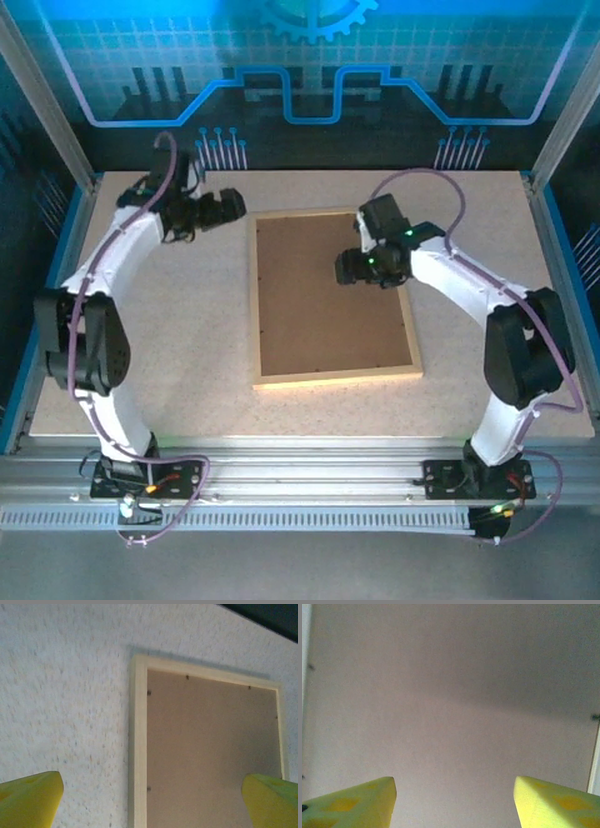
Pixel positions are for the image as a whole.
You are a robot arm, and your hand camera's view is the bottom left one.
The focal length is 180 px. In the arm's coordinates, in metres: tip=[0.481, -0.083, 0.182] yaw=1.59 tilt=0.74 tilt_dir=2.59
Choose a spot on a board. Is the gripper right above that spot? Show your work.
Board: pixel (209, 753)
Spot straight below the gripper: (96, 755)
Error right in the picture ≈ 0.186 m
Error up in the picture ≈ -0.001 m
Picture right, in the arm's axes = (cos(yaw), sin(yaw)) = (cos(1.59), sin(1.59)) = (-0.019, 1.000)
Picture up, in the arm's axes = (-sin(yaw), cos(yaw)) = (-1.000, -0.019)
Move = error right × picture right + error up × picture up = 0.186 × (-0.019, 1.000) + (-0.001) × (-1.000, -0.019) = (-0.003, 0.186) m
Target = tip + move = (0.481, -0.083) + (-0.003, 0.186) = (0.478, 0.103) m
Distance to move = √((-0.003)² + 0.186²) = 0.186 m
Lined up (within 0.02 m)? 0.186 ≥ 0.02, so no
